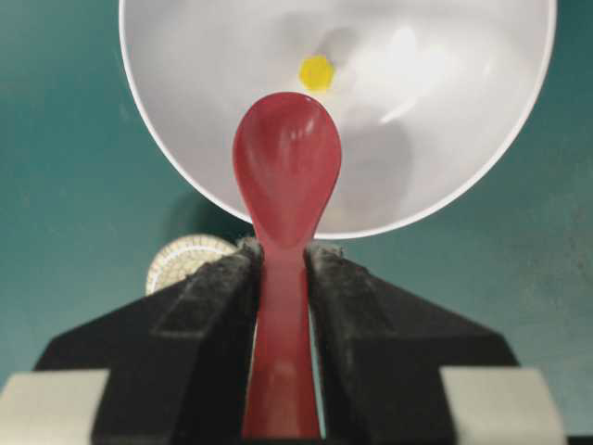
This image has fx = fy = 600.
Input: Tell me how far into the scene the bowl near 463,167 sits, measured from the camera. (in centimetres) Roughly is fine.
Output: 21
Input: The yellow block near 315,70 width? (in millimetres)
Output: 14
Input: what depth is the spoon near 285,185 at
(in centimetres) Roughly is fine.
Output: 17
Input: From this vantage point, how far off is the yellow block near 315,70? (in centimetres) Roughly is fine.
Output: 25
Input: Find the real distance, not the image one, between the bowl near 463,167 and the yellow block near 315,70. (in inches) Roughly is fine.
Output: 3
